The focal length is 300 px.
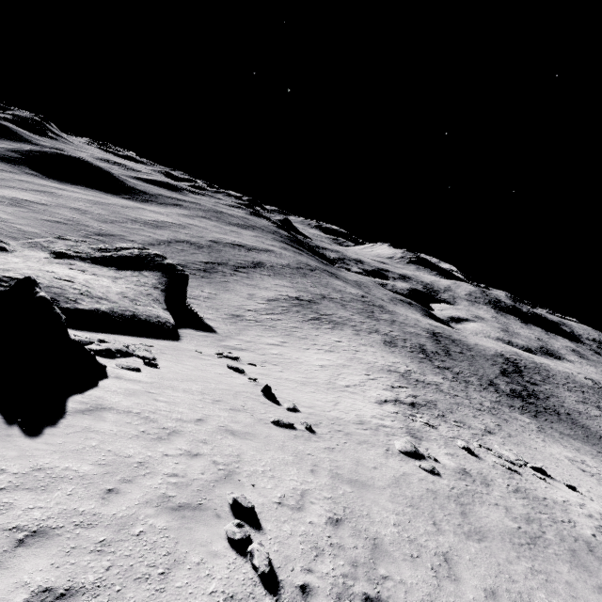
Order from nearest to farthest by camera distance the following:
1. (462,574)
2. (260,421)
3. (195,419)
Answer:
(462,574) < (195,419) < (260,421)

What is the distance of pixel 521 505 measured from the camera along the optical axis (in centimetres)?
1330

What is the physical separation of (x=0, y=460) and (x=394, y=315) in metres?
69.3

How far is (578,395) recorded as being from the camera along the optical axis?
61250 millimetres

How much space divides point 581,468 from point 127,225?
279 feet

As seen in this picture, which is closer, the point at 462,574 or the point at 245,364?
the point at 462,574

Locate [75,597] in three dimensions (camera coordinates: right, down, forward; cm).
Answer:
(-299, 394, 399)

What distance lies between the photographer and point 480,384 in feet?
152

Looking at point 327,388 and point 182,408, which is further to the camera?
point 327,388

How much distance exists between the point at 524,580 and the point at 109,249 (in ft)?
148

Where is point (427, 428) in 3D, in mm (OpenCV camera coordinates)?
(8597, 8661, 20453)

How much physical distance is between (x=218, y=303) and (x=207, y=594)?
4081cm

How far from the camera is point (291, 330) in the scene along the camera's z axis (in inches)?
1572

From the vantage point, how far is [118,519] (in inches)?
212

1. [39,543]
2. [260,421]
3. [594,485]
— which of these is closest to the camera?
[39,543]

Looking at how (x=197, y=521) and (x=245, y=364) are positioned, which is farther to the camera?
(x=245, y=364)

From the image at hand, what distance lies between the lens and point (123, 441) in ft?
24.7

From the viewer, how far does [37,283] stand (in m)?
10.4

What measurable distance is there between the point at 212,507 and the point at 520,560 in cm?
977

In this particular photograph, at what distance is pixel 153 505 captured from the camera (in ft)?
19.7

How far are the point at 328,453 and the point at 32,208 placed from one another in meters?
74.2

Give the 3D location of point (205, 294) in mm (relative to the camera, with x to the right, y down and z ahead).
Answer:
(-14561, -932, 45906)

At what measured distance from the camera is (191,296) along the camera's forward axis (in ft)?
142
